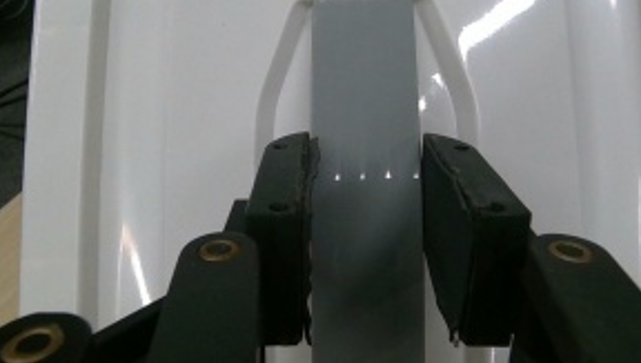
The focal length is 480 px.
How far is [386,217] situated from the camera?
0.098 m

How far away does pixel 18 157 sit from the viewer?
4.467 ft

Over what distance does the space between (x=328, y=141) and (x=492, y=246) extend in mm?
42

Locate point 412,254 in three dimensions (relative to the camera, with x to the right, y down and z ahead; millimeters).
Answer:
(18, 15, 97)

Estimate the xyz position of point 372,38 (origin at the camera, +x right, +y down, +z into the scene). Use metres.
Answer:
(0.012, -0.033, 0.110)

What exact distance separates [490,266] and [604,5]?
0.087m

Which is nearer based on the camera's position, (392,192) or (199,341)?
(199,341)

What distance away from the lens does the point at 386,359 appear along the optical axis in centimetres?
9.2

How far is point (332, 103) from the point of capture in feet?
0.344

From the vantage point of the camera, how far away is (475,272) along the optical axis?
74 mm

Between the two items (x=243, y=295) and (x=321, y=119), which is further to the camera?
(x=321, y=119)

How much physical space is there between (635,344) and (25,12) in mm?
2058

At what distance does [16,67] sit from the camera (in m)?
1.548

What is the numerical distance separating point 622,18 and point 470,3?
0.122ft

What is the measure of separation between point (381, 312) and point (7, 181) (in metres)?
1.512

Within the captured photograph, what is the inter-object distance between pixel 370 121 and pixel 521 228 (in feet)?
0.136

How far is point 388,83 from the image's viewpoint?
4.19 inches

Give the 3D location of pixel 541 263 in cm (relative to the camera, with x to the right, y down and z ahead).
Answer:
(3.0, 1.1, 6.7)

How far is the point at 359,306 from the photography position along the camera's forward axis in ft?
0.309

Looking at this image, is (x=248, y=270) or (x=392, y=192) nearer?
(x=248, y=270)

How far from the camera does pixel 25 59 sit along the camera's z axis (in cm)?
156.4
